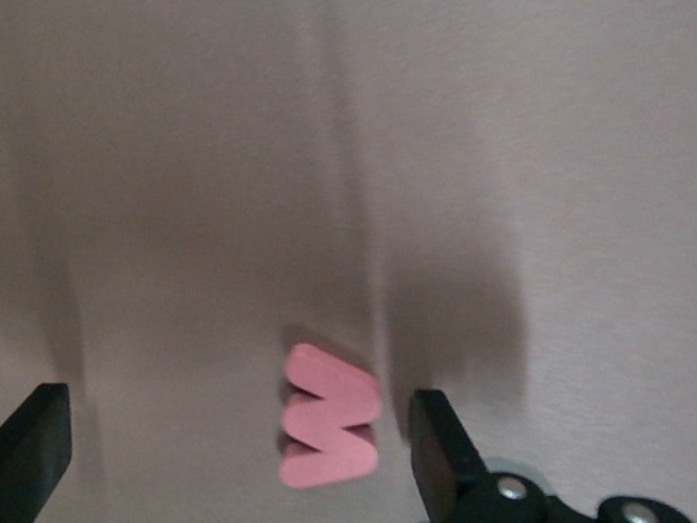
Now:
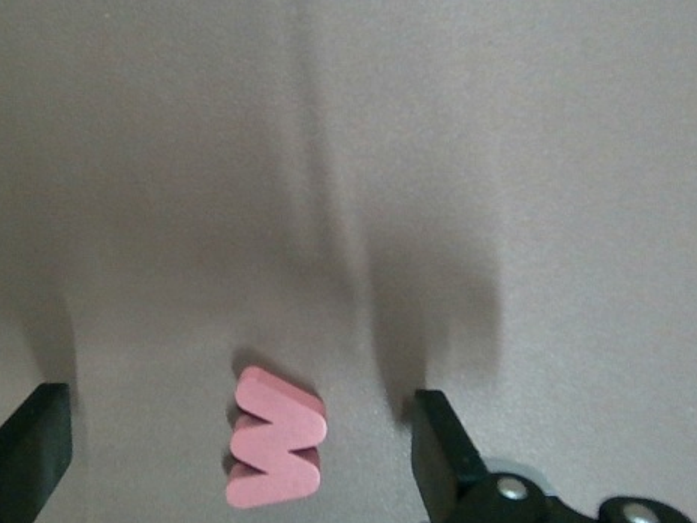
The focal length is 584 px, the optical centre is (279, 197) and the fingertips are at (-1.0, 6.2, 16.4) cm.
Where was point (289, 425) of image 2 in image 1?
[342, 401]
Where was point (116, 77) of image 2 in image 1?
[153, 71]
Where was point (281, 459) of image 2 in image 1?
[335, 436]
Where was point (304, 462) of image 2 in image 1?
[358, 439]
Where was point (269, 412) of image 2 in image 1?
[321, 388]
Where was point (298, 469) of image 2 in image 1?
[353, 447]
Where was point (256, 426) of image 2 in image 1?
[308, 402]
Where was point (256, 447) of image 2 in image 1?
[308, 424]
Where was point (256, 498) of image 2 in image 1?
[311, 477]
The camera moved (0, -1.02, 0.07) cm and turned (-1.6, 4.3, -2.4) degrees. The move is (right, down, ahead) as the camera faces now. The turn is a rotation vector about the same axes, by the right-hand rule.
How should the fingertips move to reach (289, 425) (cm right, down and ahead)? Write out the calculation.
Match in image 1: (342, 401)
Lens distortion: small
Without the rotation = (342, 401) rotated by (1.6, -4.3, 2.4) degrees = (289, 383)
Shift in y = 383 - 425 = -42 px
Pixels from centre = 383 - 197 = 186 px
Depth = (focal length * move down - pixels from centre * move ahead) / shift = (584 * (-1.02) - 186 * 0.07) / (-42) = (-595.68 - 13.02) / (-42) = -608.7 / (-42) = 14.5 cm
Right of the camera = (x - centre x) * depth / focal length = (289 - 279) * 14.5 / 584 = 0.2 cm
Down from the camera = (y - centre y) * depth / focal length = (425 - 197) * 14.5 / 584 = 5.7 cm
From the fingertips = (right, down, depth) - fingertips = (0.2, 5.7, 14.5) - (-1.0, 6.2, 16.4) = (1.2, -0.5, -1.9) cm
Would closing now pinch that exact spot? yes
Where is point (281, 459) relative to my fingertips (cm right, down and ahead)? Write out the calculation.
Match in image 1: (335, 436)
Lens distortion: small
Without the rotation = (335, 436) rotated by (1.6, -4.3, 2.4) degrees = (281, 418)
Shift in y = 418 - 459 = -41 px
Pixels from centre = 418 - 197 = 221 px
Depth = (focal length * move down - pixels from centre * move ahead) / shift = (584 * (-1.02) - 221 * 0.07) / (-41) = (-595.68 - 15.47) / (-41) = -611.15 / (-41) = 14.9 cm
Right of the camera = (x - centre x) * depth / focal length = (281 - 279) * 14.9 / 584 = 0.1 cm
Down from the camera = (y - centre y) * depth / focal length = (459 - 197) * 14.9 / 584 = 6.7 cm
From the fingertips = (right, down, depth) - fingertips = (0.1, 6.7, 14.9) - (-1.0, 6.2, 16.4) = (1.1, 0.5, -1.5) cm
Would closing now pinch that exact spot? yes
